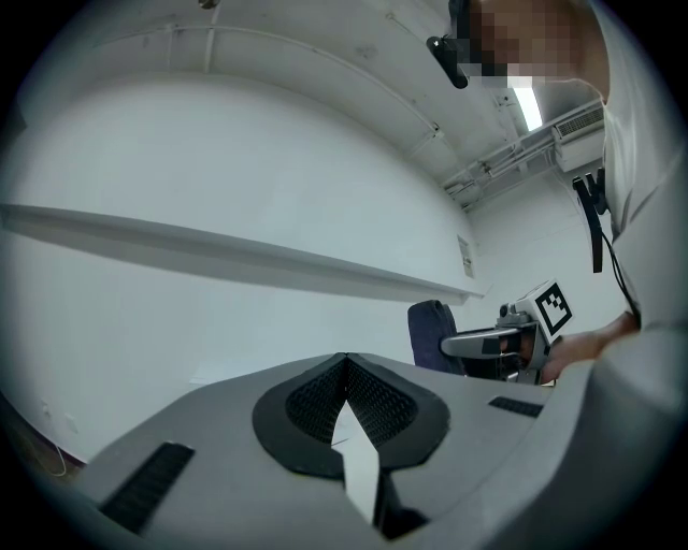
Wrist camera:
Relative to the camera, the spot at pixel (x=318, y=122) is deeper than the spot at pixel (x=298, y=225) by 11.6 inches.
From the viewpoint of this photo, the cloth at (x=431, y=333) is 8.0 inches away.
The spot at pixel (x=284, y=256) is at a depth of 30.9 inches.
